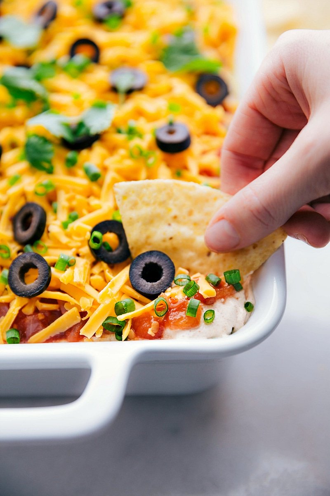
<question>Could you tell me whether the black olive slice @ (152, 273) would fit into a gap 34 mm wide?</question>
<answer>yep</answer>
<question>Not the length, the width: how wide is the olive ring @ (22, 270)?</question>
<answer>17 mm</answer>
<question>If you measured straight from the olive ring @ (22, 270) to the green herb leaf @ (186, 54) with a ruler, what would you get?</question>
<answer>155 mm</answer>
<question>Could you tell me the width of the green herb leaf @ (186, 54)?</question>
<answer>27 mm</answer>
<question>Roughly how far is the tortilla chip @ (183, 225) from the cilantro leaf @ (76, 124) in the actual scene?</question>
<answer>75 mm</answer>
